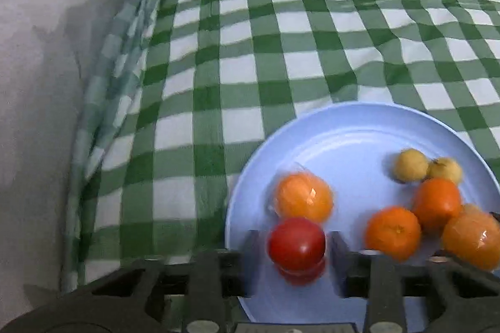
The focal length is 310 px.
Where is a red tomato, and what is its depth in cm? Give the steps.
Location: (296, 242)
Edge pixels: (285, 272), (308, 219)
Span in pixels = sqrt((308 - 285)**2 + (272 - 219)**2) = 58 px
Physical span ~ 2.7 cm
Distance = focal length * physical span / span in pixels = 310 * 2.7 / 58 = 14.4 cm
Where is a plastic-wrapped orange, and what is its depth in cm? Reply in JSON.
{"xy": [302, 196], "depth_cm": 18.4}
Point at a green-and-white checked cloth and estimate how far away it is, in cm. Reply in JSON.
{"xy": [389, 21], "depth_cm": 30.6}
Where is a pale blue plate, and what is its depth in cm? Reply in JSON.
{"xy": [346, 138], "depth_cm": 23.0}
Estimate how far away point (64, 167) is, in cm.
20.0
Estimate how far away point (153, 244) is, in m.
0.194
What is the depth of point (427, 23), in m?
0.306
